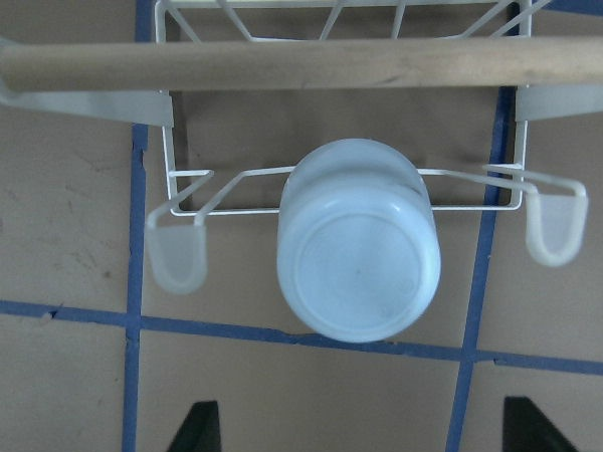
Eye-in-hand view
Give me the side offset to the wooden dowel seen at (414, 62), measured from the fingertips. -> 1.4 centimeters right
